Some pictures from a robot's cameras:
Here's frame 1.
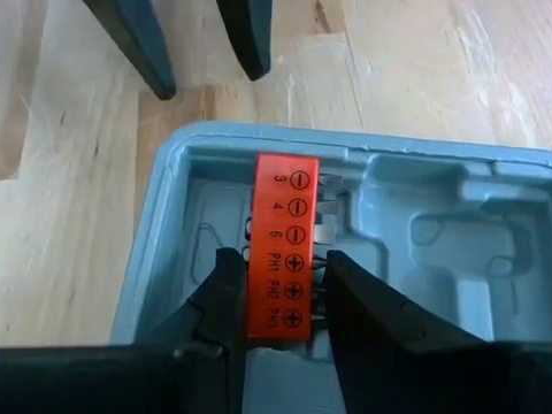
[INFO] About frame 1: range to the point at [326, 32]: 6 inches
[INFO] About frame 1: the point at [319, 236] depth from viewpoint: 4 inches
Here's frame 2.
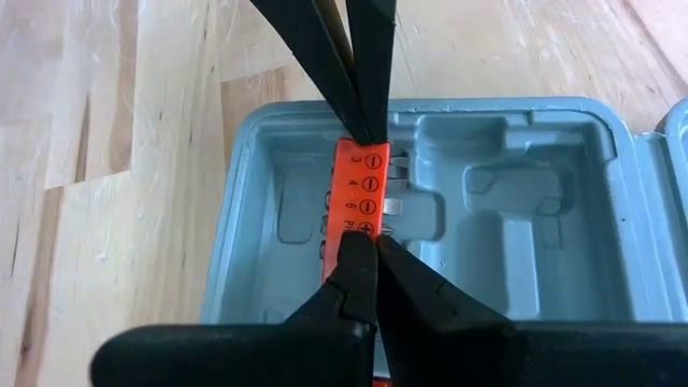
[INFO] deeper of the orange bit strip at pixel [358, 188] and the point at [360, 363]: The orange bit strip at pixel [358, 188]
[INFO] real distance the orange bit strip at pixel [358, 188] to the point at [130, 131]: 4 inches
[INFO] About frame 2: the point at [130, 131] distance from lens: 5 inches
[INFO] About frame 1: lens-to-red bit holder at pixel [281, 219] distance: 4 inches
